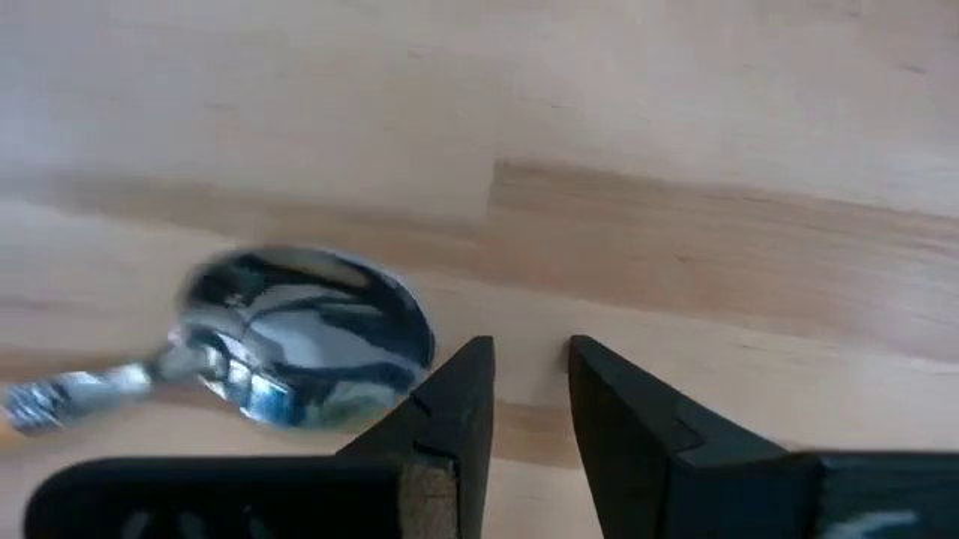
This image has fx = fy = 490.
the spoon side relative to gripper (left/right):
Left
depth to the spoon:
4in
